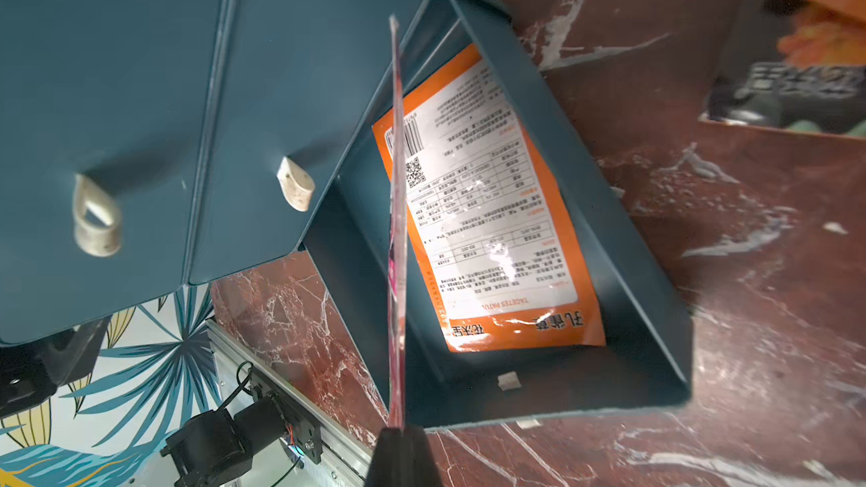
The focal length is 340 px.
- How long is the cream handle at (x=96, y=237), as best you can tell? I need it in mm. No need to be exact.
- 21 millimetres
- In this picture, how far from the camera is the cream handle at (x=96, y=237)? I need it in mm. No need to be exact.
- 106 millimetres
